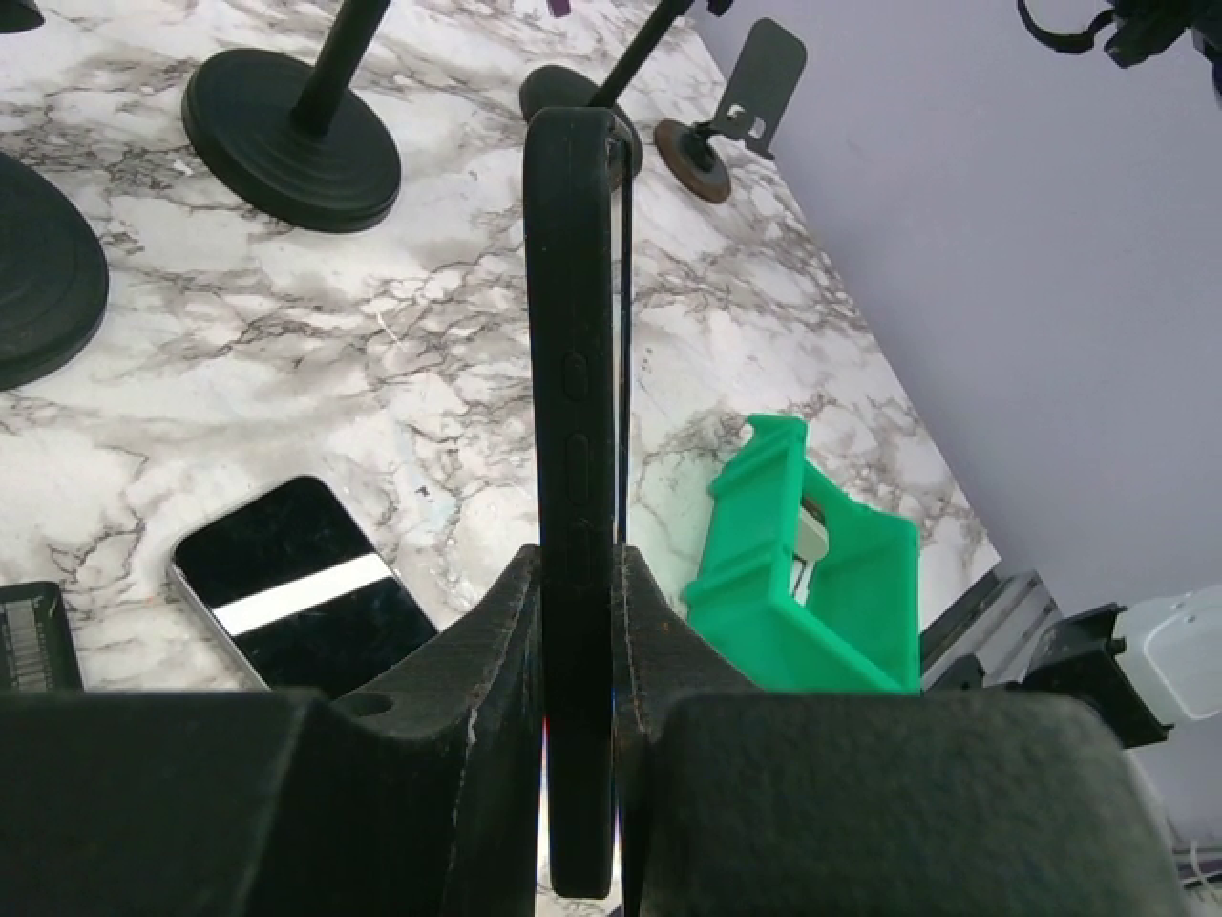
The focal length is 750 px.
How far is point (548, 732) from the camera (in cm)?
12.1
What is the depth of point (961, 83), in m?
0.73
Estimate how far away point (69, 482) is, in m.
0.27
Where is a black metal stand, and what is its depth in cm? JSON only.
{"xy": [281, 128], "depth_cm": 38.6}
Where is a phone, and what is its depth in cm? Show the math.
Pixel: (287, 577)
Opposite edges: (230, 648), (367, 541)
Span in pixels = √((367 - 230)² + (648 - 541)²) = 174 px
Actual span ≈ 6.8 cm
Depth = focal length · actual span / span in pixels = 750 · 6.8 / 174 = 29.3 cm
